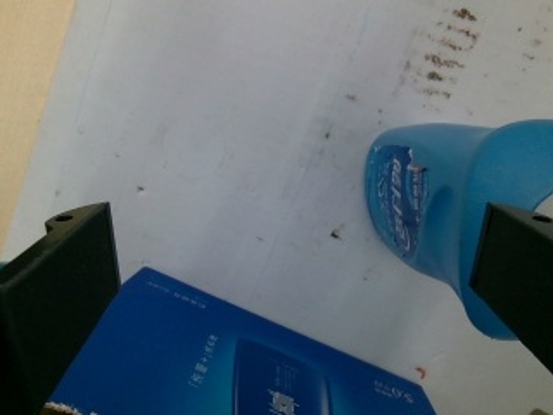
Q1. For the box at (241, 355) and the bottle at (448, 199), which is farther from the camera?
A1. The box.

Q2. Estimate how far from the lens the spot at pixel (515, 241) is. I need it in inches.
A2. 3.3 in.

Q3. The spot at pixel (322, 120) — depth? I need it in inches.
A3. 11.0 in.

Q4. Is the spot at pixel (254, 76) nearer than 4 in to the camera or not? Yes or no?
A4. No.

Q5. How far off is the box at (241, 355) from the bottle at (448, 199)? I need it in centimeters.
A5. 16.0 cm.

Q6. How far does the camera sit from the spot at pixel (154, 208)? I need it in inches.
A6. 11.5 in.

